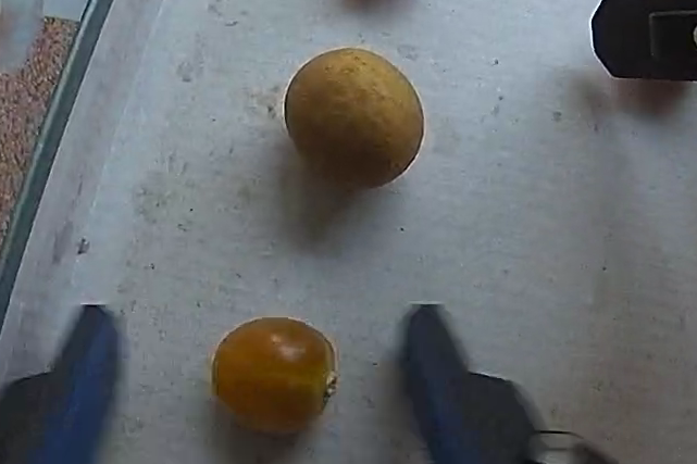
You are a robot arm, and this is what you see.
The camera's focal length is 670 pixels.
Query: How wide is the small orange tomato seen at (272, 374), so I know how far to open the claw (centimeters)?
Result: 2.2 centimeters.
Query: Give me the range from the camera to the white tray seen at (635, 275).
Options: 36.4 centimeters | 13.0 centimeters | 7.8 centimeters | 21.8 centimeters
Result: 13.0 centimeters
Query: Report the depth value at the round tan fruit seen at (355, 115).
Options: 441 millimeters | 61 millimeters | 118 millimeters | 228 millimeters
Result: 118 millimeters
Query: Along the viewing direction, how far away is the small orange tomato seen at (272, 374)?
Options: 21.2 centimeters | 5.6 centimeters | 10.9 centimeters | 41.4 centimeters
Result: 10.9 centimeters
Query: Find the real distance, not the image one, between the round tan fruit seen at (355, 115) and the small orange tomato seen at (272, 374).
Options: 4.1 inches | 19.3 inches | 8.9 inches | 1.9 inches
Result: 1.9 inches
